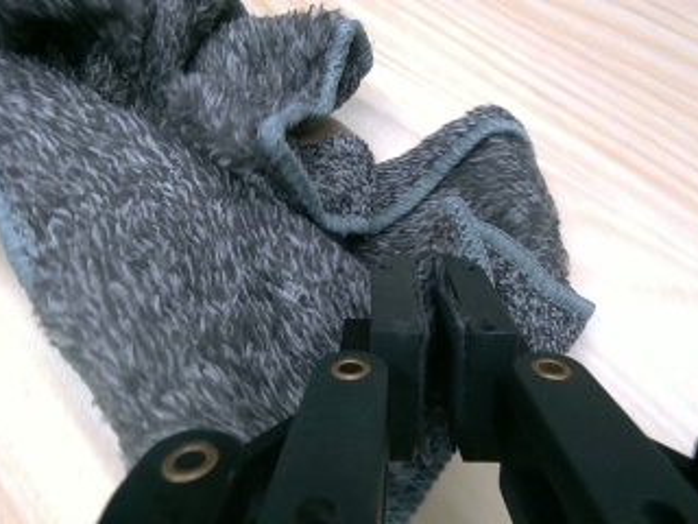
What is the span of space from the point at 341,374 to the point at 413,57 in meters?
0.165

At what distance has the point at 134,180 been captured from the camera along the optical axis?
10.8 centimetres

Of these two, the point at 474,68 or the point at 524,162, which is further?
the point at 474,68

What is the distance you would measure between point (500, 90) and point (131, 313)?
15.8 centimetres

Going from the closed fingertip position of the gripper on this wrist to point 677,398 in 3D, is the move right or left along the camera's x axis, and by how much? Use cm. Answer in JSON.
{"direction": "right", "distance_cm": 8.2}

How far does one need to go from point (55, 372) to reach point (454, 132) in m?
0.142

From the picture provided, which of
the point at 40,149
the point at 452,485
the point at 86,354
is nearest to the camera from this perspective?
the point at 86,354

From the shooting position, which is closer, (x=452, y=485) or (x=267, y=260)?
(x=267, y=260)

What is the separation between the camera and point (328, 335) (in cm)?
9.3

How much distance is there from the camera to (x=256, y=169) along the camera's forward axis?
0.366ft

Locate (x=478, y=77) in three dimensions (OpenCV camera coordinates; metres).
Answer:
(0.053, -0.075, 0.188)

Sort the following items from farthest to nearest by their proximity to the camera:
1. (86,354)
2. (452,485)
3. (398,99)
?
(398,99) > (452,485) > (86,354)

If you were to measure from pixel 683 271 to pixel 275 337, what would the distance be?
140mm

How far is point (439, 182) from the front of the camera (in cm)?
13.7

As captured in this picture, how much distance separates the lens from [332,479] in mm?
49

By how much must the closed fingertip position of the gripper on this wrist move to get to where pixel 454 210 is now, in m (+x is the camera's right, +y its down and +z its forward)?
(0.010, -0.020, 0.009)

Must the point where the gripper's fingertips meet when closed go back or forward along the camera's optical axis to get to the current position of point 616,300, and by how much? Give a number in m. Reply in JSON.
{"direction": "forward", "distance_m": 0.037}

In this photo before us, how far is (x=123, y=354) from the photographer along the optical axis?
89 millimetres

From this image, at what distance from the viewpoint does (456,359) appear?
0.076 meters

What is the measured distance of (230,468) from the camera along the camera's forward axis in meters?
0.054

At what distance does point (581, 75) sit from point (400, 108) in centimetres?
7.6

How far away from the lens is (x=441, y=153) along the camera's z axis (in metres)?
0.136

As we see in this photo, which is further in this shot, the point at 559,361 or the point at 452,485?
the point at 452,485

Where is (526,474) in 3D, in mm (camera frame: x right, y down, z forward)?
(25, 30, 65)

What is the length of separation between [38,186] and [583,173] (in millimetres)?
165

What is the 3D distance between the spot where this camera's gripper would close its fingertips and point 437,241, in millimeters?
17

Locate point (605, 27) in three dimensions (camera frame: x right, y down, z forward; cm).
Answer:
(11.0, -10.1, 19.5)
